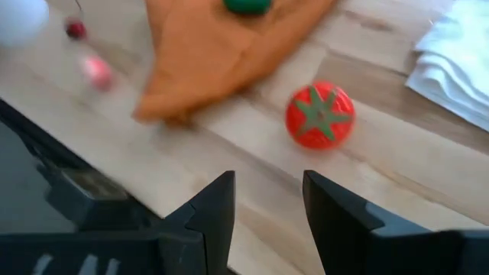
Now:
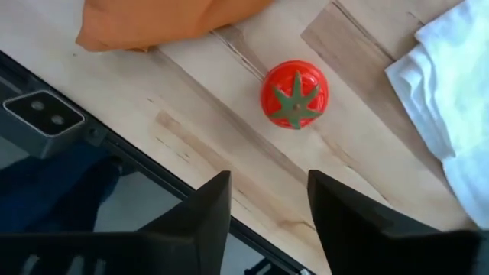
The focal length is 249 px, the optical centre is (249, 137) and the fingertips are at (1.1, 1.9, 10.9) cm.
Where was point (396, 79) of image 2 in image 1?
[420, 84]
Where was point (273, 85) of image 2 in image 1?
[292, 99]
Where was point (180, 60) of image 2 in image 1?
[213, 127]
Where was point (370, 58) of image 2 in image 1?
[386, 81]
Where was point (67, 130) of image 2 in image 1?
[108, 198]
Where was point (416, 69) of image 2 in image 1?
[434, 67]
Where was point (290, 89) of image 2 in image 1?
[309, 98]
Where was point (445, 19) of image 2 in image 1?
[433, 30]
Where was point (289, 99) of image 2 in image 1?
[311, 107]
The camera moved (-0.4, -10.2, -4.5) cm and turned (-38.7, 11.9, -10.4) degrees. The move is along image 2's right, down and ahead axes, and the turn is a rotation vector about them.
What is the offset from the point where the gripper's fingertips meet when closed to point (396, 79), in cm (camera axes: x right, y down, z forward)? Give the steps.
Match in image 1: (420, 84)
Lens distortion: small
With the camera's turn undone = (420, 84) rotated by (38.7, -11.9, 10.4) degrees = (429, -89)
Parallax in y = -89 - 79 = -168 px
Pixels from centre = -89 - 137 = -226 px
Depth = (focal length * move down - pixels from centre * move ahead) / parallax = (249 * (-10.2) - (-226) * (-4.5)) / (-168) = (-2539.8 - 1017) / (-168) = -3556.8 / (-168) = 21.2 cm
Right of the camera ~ 12.7 cm
Down from the camera ~ -5.0 cm
Offset = (right, down, depth) - fingertips = (12.7, -5.0, 21.2) - (1.1, 1.9, 10.9) = (11.6, -6.9, 10.3) cm
Would closing now pinch that exact spot? no
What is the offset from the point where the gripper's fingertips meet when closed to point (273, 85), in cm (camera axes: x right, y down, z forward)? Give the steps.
Match in image 1: (292, 99)
Lens distortion: small
With the camera's turn undone = (292, 99) rotated by (38.7, -11.9, 10.4) degrees = (274, -120)
Parallax in y = -120 - 85 = -205 px
Pixels from centre = -120 - 137 = -257 px
Depth = (focal length * move down - pixels from centre * move ahead) / parallax = (249 * (-10.2) - (-257) * (-4.5)) / (-205) = (-2539.8 - 1156.5) / (-205) = -3696.3 / (-205) = 18.0 cm
Right of the camera = (x - centre x) * depth / focal length = (273 - 249) * 18.0 / 249 = 1.7 cm
Down from the camera = (y - centre y) * depth / focal length = (85 - 137) * 18.0 / 249 = -3.8 cm
Offset = (right, down, depth) - fingertips = (1.7, -3.8, 18.0) - (1.1, 1.9, 10.9) = (0.6, -5.7, 7.1) cm
Would closing now pinch that exact spot? no
